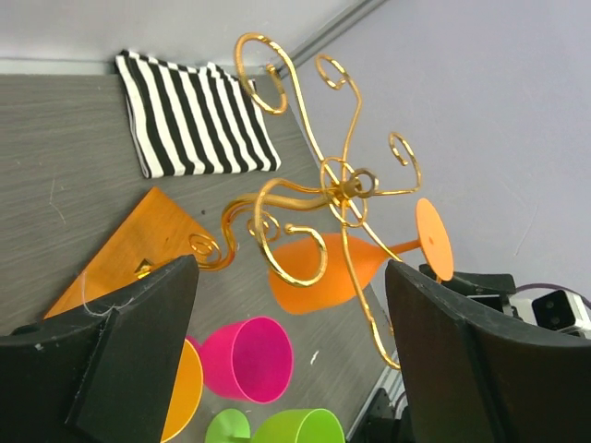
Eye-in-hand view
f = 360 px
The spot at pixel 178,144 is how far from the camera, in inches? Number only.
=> 22.0
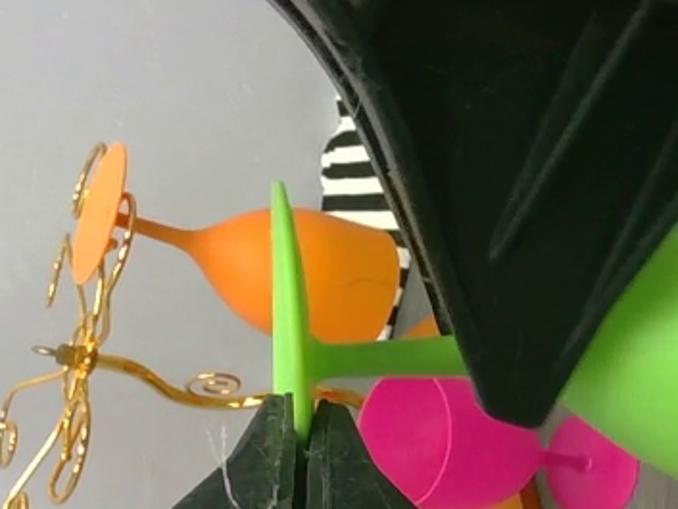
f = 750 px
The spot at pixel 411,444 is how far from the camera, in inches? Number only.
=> 18.1
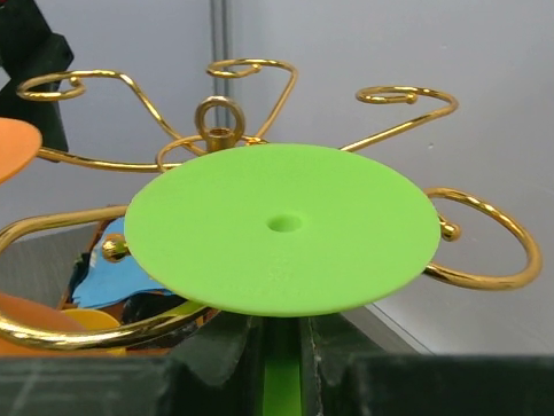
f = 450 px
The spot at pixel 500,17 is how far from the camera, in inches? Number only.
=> 15.5
